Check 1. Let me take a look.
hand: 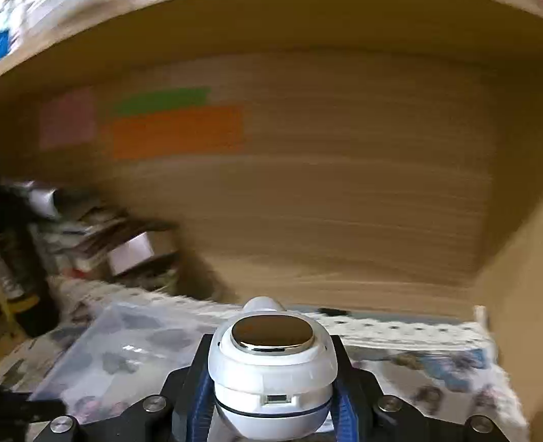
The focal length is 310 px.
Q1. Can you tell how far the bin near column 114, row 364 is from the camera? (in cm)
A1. approx. 29.9 centimeters

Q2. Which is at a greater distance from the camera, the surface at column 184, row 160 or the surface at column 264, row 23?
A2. the surface at column 184, row 160

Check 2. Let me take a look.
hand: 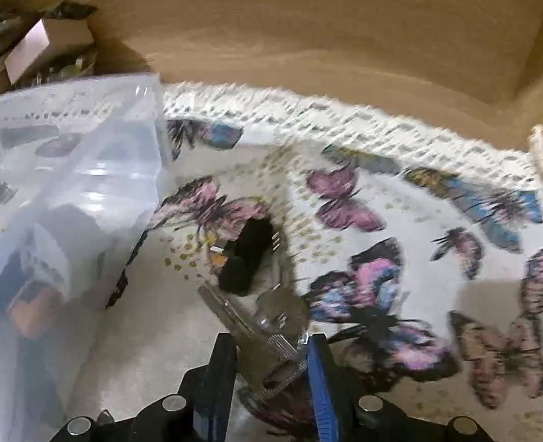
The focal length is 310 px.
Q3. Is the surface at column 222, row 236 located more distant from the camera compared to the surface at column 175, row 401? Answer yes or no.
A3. yes

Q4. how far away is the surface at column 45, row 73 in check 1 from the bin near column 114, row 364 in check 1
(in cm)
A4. approx. 32.9 centimeters

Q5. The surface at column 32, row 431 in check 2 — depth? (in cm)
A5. approx. 8.3 centimeters

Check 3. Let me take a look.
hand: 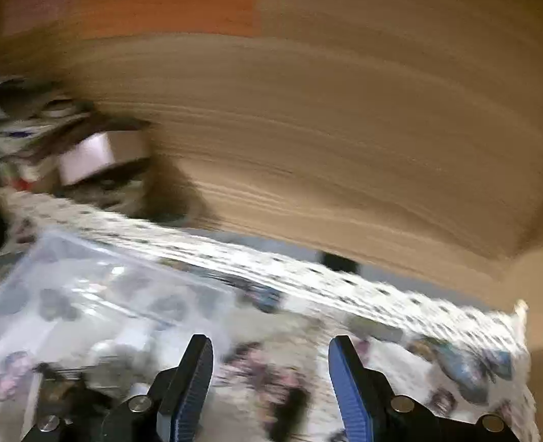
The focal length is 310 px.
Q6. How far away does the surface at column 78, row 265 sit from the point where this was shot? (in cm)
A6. approx. 26.1 centimeters

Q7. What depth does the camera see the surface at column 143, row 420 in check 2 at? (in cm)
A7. approx. 6.3 centimeters

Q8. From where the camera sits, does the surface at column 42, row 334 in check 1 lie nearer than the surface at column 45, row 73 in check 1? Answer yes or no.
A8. no

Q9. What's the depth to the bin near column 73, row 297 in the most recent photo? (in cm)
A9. approx. 23.8 centimeters

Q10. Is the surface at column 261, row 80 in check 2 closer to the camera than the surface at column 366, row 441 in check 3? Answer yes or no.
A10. no

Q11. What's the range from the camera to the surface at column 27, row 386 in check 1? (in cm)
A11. approx. 24.3 centimeters

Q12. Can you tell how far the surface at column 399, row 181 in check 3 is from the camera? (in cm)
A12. approx. 28.5 centimeters

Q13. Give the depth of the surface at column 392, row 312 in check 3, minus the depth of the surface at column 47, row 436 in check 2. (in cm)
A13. 17.1 centimeters

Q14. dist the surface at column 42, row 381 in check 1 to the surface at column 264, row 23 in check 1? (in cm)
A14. approx. 42.4 centimeters

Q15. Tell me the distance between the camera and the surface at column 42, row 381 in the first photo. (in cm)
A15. approx. 25.6 centimeters

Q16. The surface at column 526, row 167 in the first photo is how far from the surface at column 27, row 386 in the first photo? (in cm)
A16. approx. 59.9 centimeters

